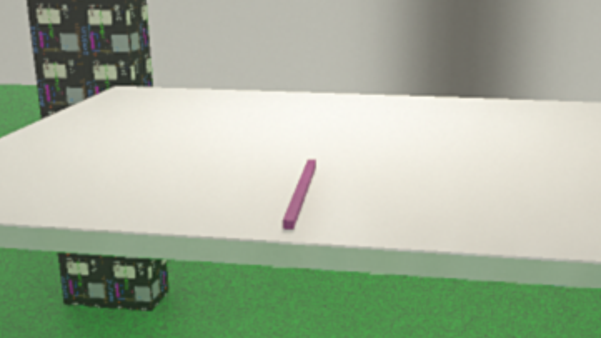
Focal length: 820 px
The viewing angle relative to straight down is 73°.
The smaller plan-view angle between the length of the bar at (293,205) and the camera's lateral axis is 83°.
